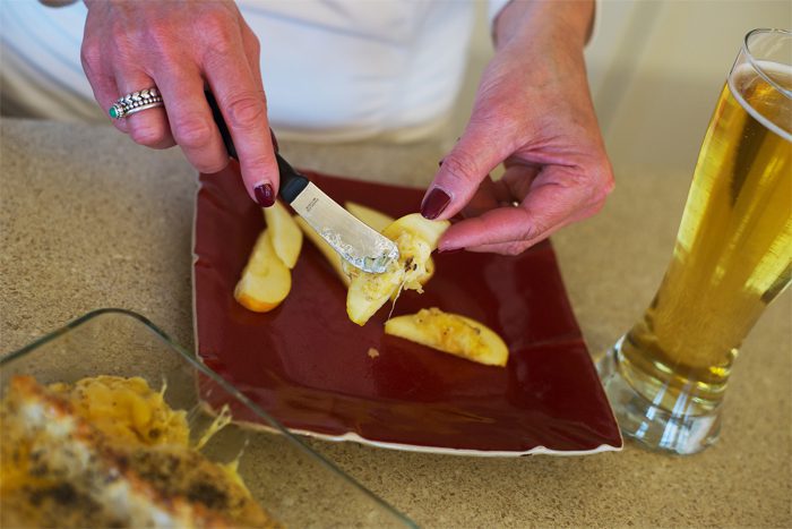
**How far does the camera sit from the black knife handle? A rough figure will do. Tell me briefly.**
Approximately 64 centimetres.

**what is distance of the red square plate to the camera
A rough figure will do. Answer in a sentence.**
It's 65 centimetres away.

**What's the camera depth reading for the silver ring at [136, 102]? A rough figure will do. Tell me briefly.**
61 centimetres or so.

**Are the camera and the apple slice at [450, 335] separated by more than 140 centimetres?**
No.

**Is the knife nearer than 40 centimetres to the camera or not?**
No.

